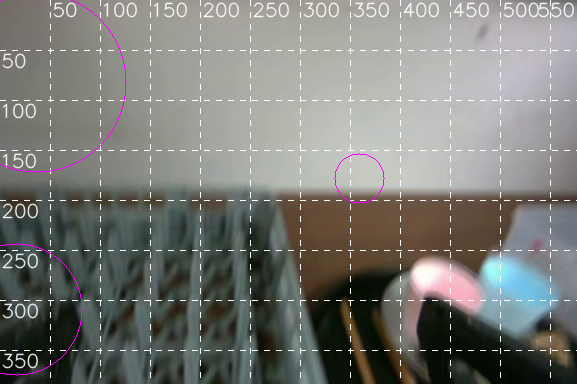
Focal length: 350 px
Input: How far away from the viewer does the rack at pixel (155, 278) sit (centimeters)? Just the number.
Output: 43.8
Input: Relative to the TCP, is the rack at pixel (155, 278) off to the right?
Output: no
